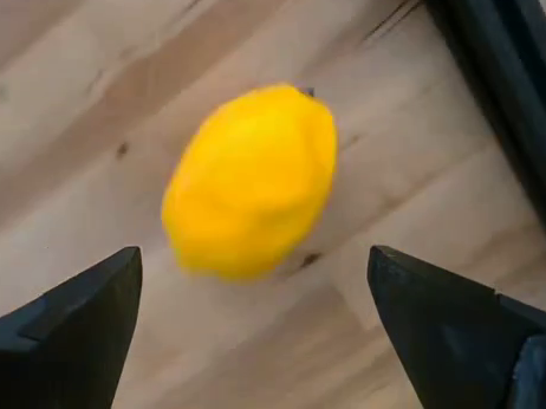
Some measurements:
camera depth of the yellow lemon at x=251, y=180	11.4 cm
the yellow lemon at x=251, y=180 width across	4.8 cm
